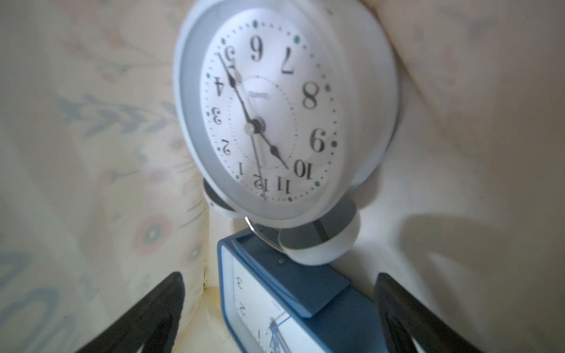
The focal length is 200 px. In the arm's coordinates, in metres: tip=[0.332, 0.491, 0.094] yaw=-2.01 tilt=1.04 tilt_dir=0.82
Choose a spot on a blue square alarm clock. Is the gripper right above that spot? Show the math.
Blue square alarm clock: at (293, 308)
Going straight down, the gripper lands at: (367, 246)
Gap right in the picture ≈ -0.012 m
Gap up in the picture ≈ -0.029 m
Picture right, in the arm's axes = (cos(yaw), sin(yaw)) = (cos(-2.01), sin(-2.01)) = (-0.425, -0.905)
Picture up, in the arm's axes = (-sin(yaw), cos(yaw)) = (0.905, -0.425)
Move = gap right · picture right + gap up · picture up = -0.012 · (-0.425, -0.905) + (-0.029) · (0.905, -0.425) = (-0.021, 0.023) m
Target = tip + move = (0.332, 0.491) + (-0.021, 0.023) = (0.311, 0.514) m
Length of the move = √((-0.021)² + 0.023²) = 0.031 m
Lined up (within 0.02 m)? 0.031 ≥ 0.02, so no
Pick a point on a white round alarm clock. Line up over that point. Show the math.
White round alarm clock: at (285, 76)
Going straight down, the gripper lands at: (367, 246)
Gap right in the picture ≈ 0.002 m
Gap up in the picture ≈ 0.088 m
Picture right, in the arm's axes = (cos(yaw), sin(yaw)) = (cos(-2.01), sin(-2.01)) = (-0.425, -0.905)
Picture up, in the arm's axes = (-sin(yaw), cos(yaw)) = (0.905, -0.425)
Move = gap right · picture right + gap up · picture up = 0.002 · (-0.425, -0.905) + 0.088 · (0.905, -0.425) = (0.079, -0.039) m
Target = tip + move = (0.332, 0.491) + (0.079, -0.039) = (0.411, 0.452) m
Length of the move = √(0.079² + (-0.039)²) = 0.088 m
Lined up before moving (within 0.02 m)? 0.088 ≥ 0.02, so no
